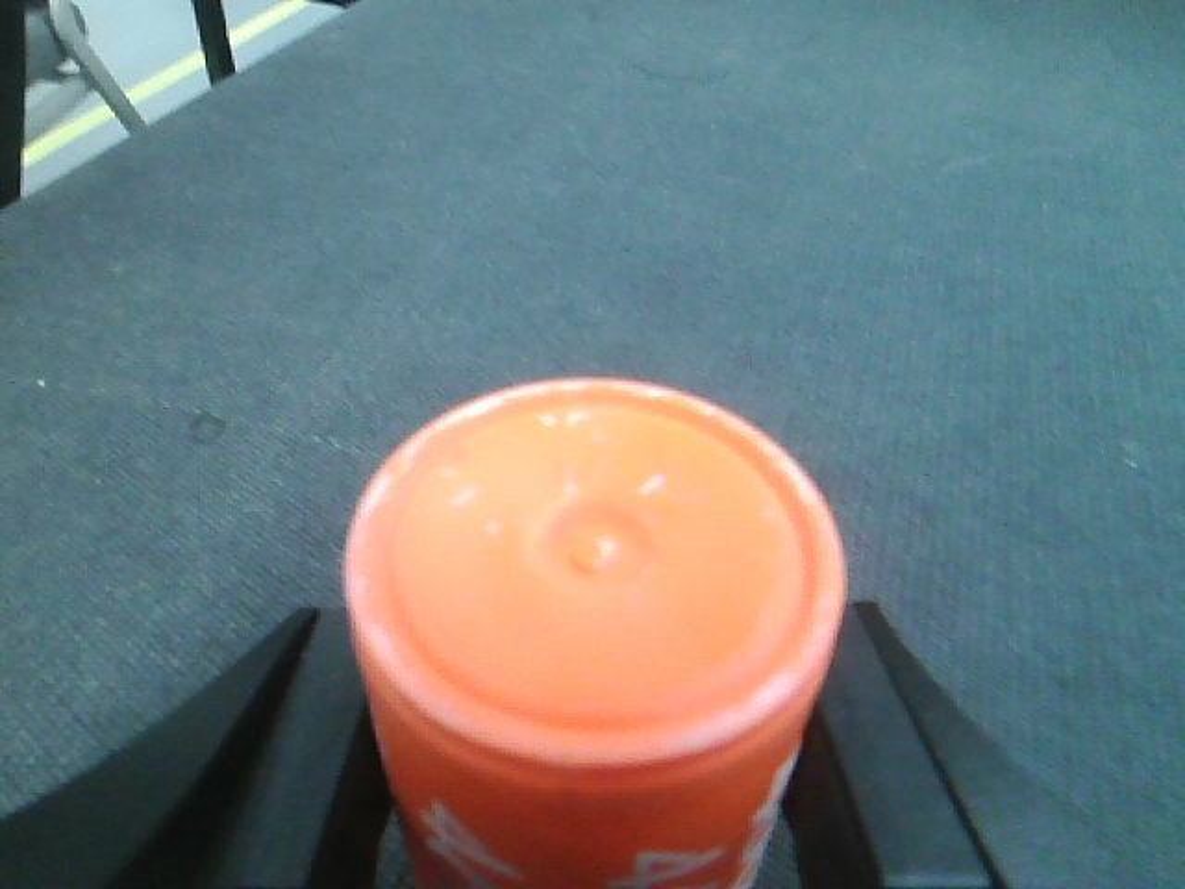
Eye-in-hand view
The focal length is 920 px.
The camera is 0.139 m above the table.
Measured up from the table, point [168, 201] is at 0.000 m.
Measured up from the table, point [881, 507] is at 0.000 m.
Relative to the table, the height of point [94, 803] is 0.068 m.
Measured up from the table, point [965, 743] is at 0.065 m.
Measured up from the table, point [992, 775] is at 0.067 m.
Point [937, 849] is 0.068 m above the table.
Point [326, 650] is 0.054 m above the table.
